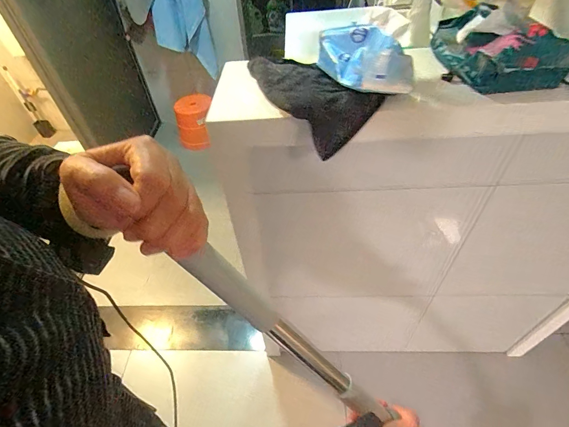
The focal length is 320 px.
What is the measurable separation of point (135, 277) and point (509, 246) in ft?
4.18

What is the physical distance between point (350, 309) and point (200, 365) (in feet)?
2.01

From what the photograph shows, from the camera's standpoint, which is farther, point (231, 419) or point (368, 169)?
point (231, 419)

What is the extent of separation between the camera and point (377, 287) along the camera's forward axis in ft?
2.78

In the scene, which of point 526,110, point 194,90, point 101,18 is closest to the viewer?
point 526,110

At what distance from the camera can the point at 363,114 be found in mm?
457

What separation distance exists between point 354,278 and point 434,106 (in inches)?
18.14

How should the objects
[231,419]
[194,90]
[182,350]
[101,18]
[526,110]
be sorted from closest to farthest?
[526,110] < [231,419] < [182,350] < [101,18] < [194,90]

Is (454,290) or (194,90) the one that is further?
(194,90)

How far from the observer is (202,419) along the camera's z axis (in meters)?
1.04

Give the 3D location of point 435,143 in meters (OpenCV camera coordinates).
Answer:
(0.231, -0.108, 0.502)

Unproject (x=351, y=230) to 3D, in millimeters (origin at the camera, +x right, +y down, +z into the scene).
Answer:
(146, 38, 713)

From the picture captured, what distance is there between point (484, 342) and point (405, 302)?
0.40m

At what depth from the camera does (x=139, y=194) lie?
21.5 cm

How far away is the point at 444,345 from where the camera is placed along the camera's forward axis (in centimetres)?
112.0

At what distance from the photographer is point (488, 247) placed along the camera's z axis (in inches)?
29.05

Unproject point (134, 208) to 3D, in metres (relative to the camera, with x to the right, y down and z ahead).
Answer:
(-0.103, -0.003, 0.217)

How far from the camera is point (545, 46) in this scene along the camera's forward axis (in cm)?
45.6

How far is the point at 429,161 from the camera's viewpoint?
21.33 inches

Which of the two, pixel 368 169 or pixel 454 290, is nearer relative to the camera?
pixel 368 169

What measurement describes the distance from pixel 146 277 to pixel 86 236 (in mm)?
1128

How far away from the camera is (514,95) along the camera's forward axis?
47.2cm

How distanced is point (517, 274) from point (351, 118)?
64.4 cm
